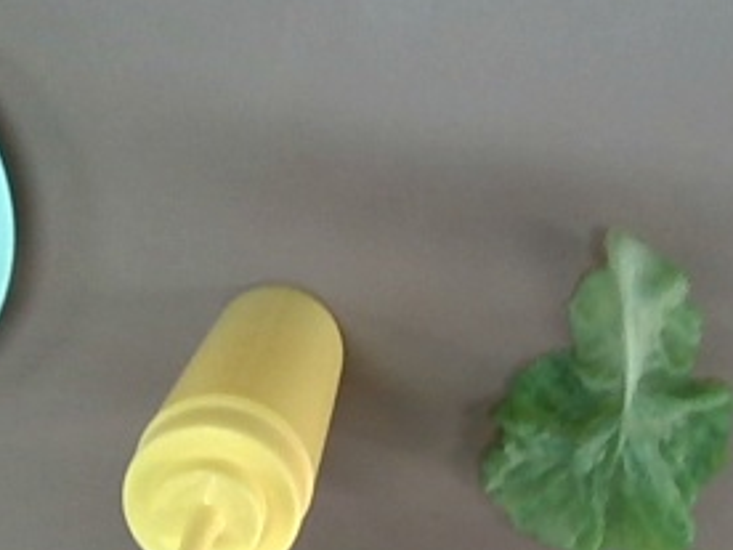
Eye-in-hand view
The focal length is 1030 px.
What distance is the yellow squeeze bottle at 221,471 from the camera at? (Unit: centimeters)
Its depth is about 33.9 centimeters.
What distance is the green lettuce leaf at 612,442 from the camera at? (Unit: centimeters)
Its depth is about 49.3 centimeters.
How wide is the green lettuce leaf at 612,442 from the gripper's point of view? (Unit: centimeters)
Around 10.6 centimeters, I'd say.
